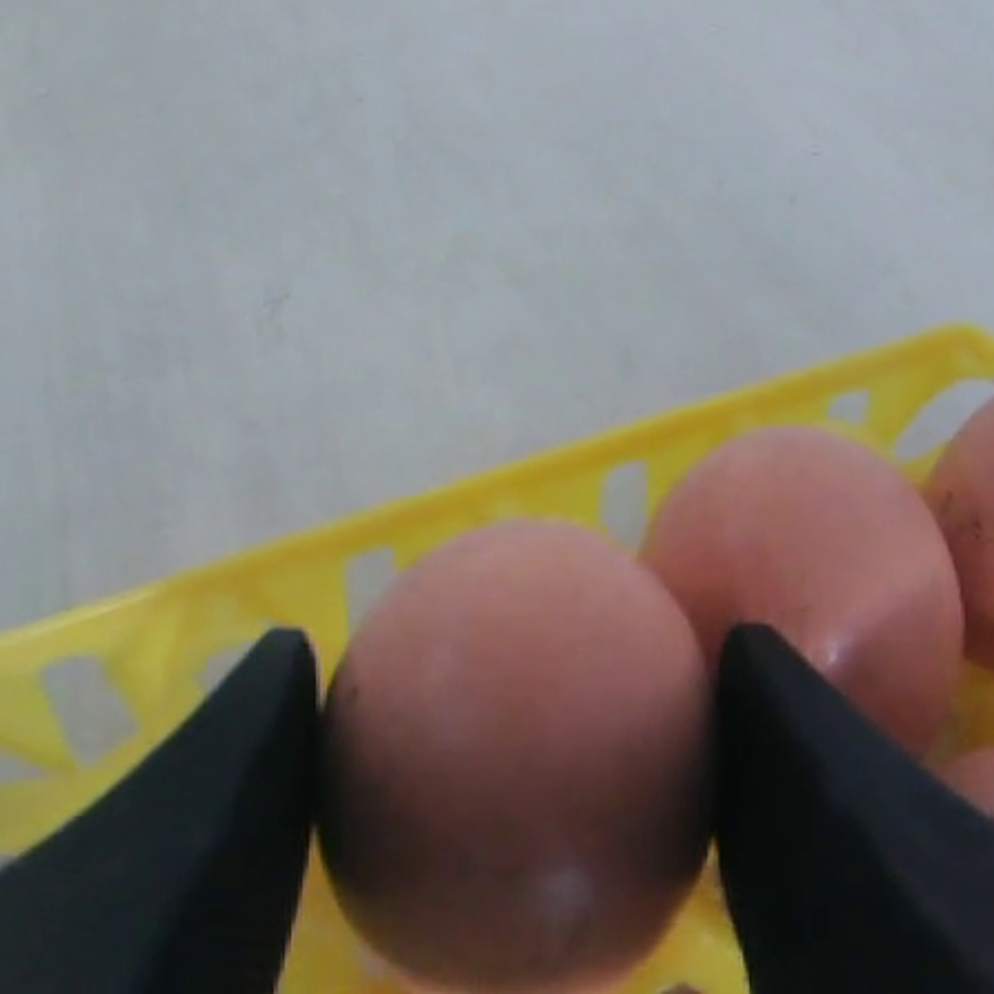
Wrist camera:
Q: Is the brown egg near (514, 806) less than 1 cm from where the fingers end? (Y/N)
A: N
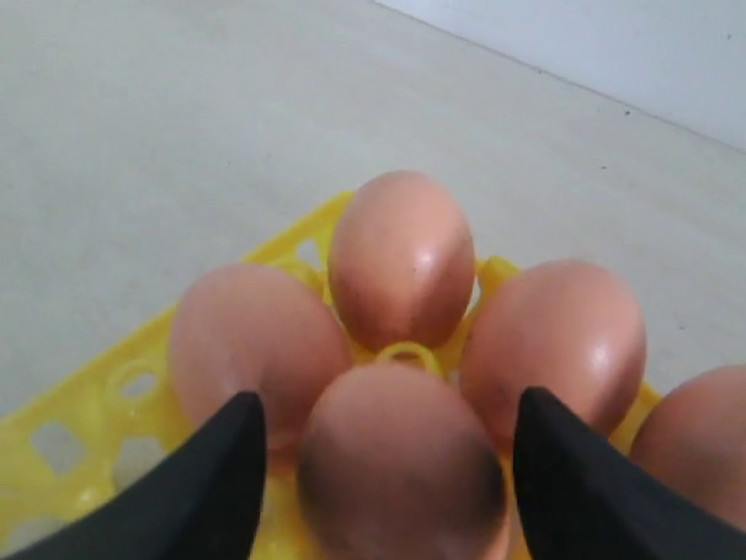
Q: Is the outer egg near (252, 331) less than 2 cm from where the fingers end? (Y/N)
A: N
